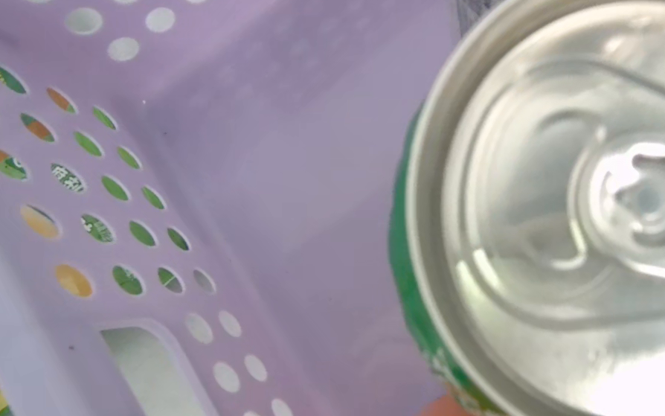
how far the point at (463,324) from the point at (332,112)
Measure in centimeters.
Roughly 12.2 cm.
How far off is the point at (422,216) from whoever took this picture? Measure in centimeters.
Roughly 6.1 cm from the viewpoint.
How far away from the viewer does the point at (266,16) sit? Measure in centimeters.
Maybe 18.2 cm.
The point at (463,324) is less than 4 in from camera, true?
yes
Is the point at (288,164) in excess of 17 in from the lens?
no
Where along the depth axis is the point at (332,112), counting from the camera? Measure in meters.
Estimated at 0.173 m.
